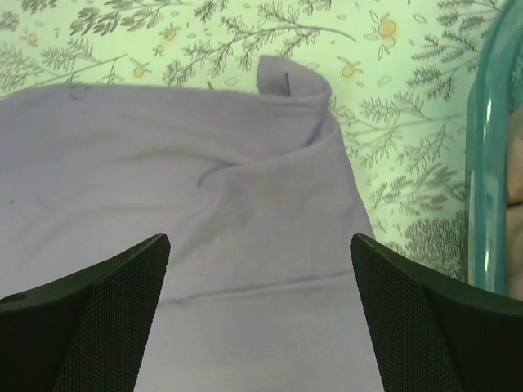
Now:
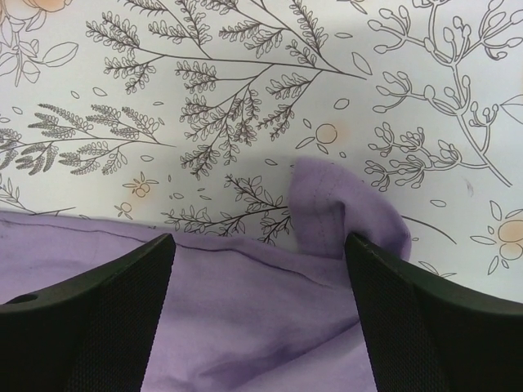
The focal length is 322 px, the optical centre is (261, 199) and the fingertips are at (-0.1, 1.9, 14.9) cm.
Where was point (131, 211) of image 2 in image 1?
[163, 51]
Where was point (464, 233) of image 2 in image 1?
[359, 34]
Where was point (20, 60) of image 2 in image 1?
out of view
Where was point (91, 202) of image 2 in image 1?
[138, 49]
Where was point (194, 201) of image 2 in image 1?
[202, 37]
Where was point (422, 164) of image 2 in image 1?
out of view
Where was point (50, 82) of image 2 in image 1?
out of view
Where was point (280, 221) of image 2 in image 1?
[253, 42]
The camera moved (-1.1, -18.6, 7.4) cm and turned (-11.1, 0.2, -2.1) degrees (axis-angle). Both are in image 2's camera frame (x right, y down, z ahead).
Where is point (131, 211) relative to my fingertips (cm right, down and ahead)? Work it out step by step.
Match in image 1: (163, 51)
Lens distortion: small
Corrected for the turn = (163, 51) rotated by (11.1, -0.2, 2.1) degrees = (157, -38)
Parallax in y = -38 − 211 = -249 px
Pixels from centre = -38 − 199 = -237 px
Depth = (focal length × move down − pixels from centre × move ahead) / parallax = (322 × (-18.6) − (-237) × 7.4) / (-249) = (-5989.2 − (-1753.8)) / (-249) = -4235.4 / (-249) = 17.0 cm
Right of the camera = (x − centre x) × depth / focal length = (131 − 261) × 17.0 / 322 = -6.9 cm
Down from the camera = (y − centre y) × depth / focal length = (211 − 199) × 17.0 / 322 = 0.6 cm
From the fingertips = (right, down, depth) − fingertips = (-6.9, 0.6, 17.0) − (-0.1, 1.9, 14.9) = (-6.8, -1.3, 2.1) cm
Between the fingers? no
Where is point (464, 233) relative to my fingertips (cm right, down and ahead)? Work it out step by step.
Match in image 1: (359, 34)
Lens distortion: small
Corrected for the turn = (359, 34) rotated by (11.1, -0.2, 2.1) degrees = (379, -50)
Parallax in y = -50 − 233 = -283 px
Pixels from centre = -50 − 199 = -249 px
Depth = (focal length × move down − pixels from centre × move ahead) / parallax = (322 × (-18.6) − (-249) × 7.4) / (-283) = (-5989.2 − (-1842.6)) / (-283) = -4146.6 / (-283) = 14.7 cm
Right of the camera = (x − centre x) × depth / focal length = (464 − 261) × 14.7 / 322 = 9.3 cm
Down from the camera = (y − centre y) × depth / focal length = (233 − 199) × 14.7 / 322 = 1.6 cm
From the fingertips = (right, down, depth) − fingertips = (9.3, 1.6, 14.7) − (-0.1, 1.9, 14.9) = (9.4, -0.3, -0.2) cm
Between the fingers? no
